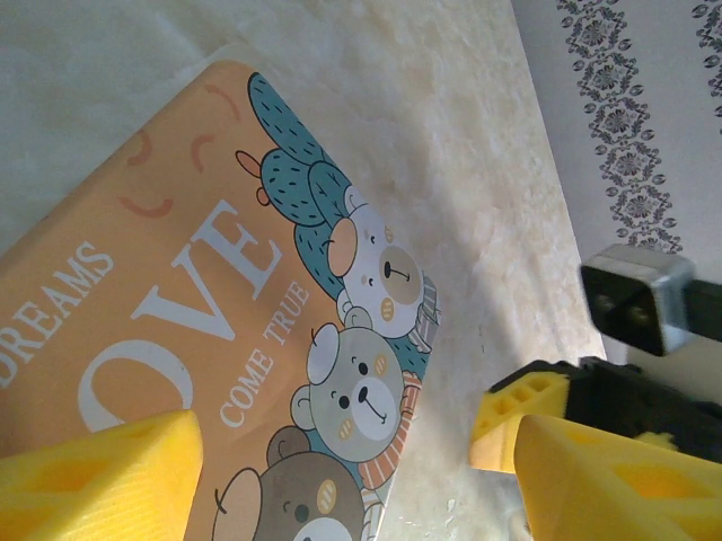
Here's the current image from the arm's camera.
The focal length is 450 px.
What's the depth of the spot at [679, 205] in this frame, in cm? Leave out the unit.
57.2
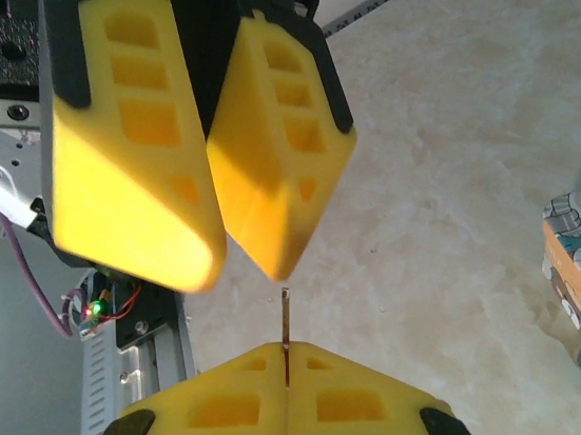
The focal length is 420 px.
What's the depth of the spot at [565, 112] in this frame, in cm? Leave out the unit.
38.6
